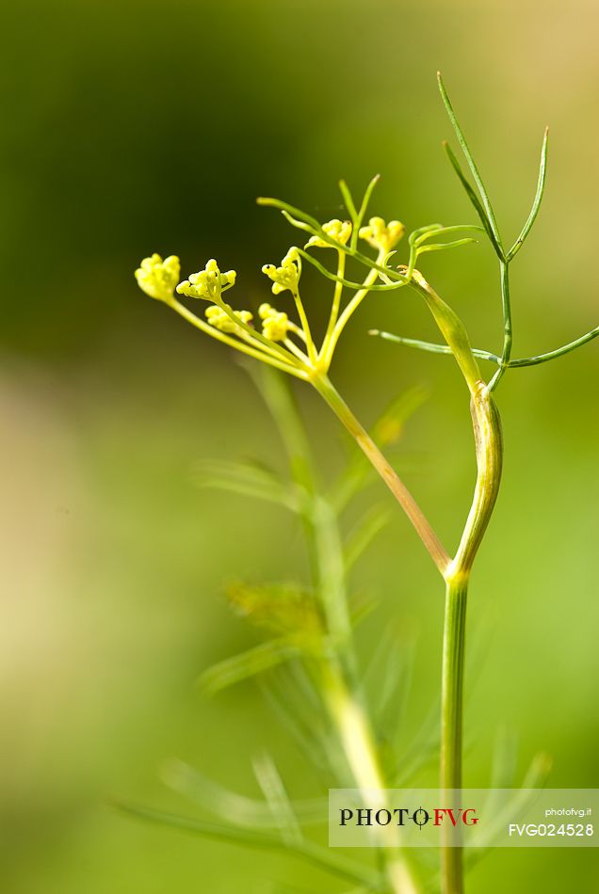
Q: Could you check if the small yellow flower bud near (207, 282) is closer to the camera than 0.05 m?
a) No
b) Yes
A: a
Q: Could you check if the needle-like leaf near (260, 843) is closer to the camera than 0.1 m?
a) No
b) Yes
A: a
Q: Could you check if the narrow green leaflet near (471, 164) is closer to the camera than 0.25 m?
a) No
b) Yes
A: b
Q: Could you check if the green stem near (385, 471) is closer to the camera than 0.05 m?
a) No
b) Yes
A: a
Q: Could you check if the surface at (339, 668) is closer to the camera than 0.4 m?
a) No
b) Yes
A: b
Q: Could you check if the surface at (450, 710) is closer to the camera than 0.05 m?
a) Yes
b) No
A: b
